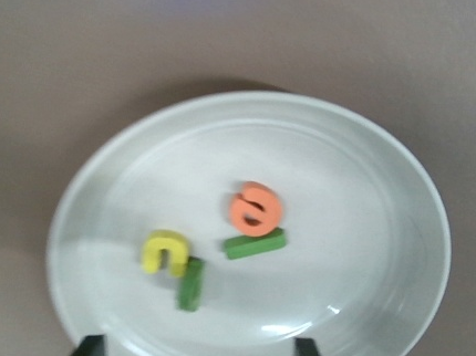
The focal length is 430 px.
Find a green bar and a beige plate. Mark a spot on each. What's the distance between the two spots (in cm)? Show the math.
Green bar: at (256, 243), depth ≈ 22.3 cm
Beige plate: at (371, 188), depth ≈ 21.2 cm
Gap in the image plane ≈ 6.3 cm
Depth gap = 22.3 − 21.2 = 1.1 cm
Straight-line distance = √(gap in the image plane² + depth gap²) = √(6.3² + 1.1²) = 6.4 cm
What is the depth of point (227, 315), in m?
0.252
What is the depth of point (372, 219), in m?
0.221
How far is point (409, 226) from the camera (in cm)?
21.5
